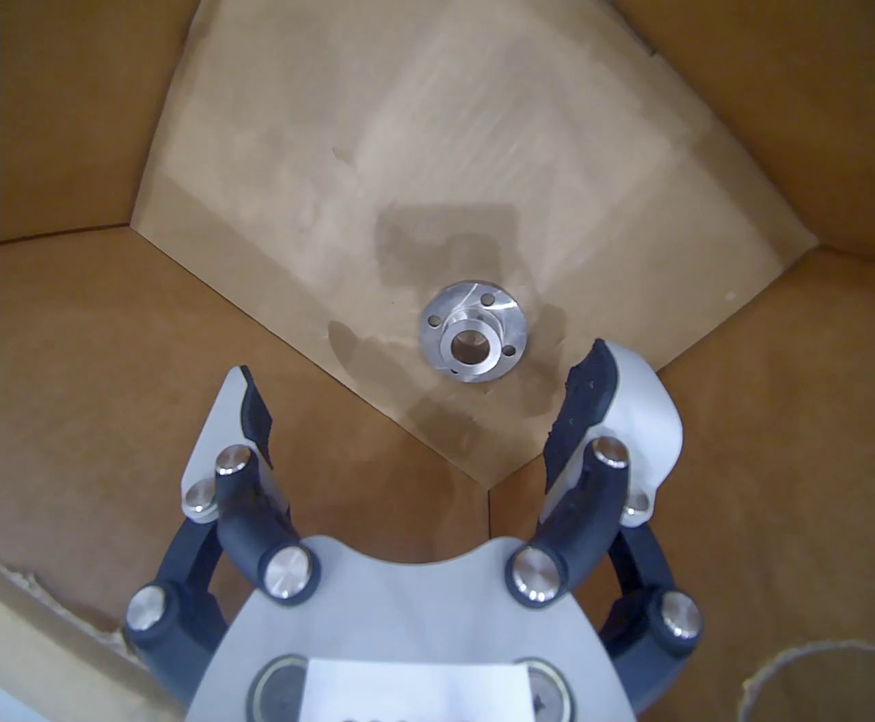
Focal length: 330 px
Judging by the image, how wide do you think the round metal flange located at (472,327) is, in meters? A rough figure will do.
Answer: Around 0.06 meters, I'd say.
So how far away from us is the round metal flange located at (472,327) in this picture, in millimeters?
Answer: About 165 millimeters.
